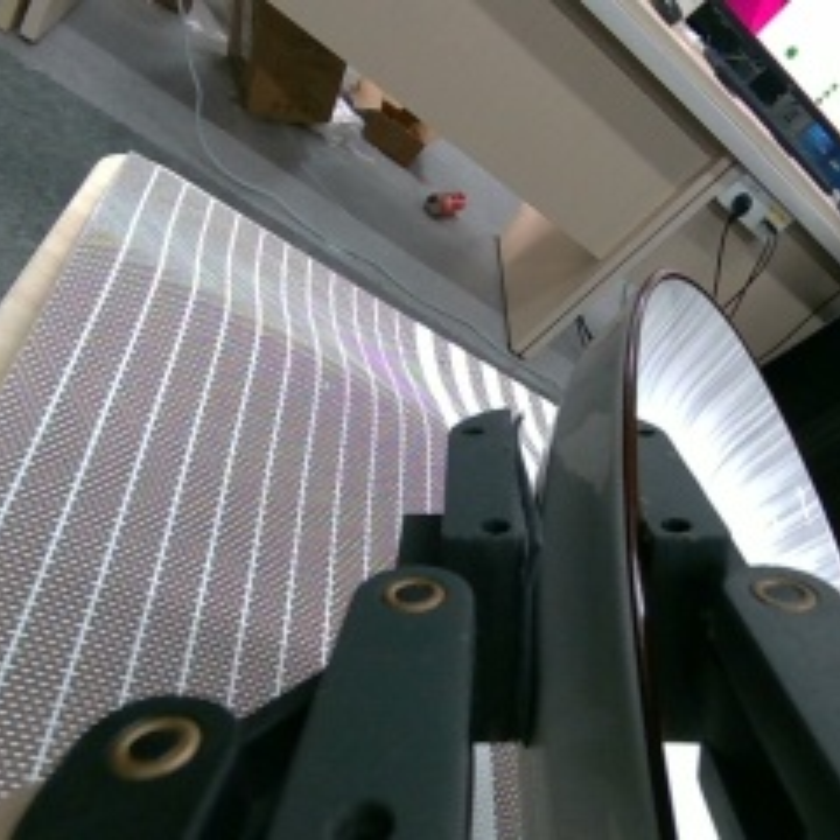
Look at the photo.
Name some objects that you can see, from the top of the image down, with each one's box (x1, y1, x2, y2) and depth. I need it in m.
- cardboard box: [228, 0, 346, 126], 1.678 m
- cardboard box: [364, 102, 434, 168], 2.067 m
- power socket: [714, 175, 791, 234], 1.600 m
- small red object: [424, 192, 469, 220], 2.058 m

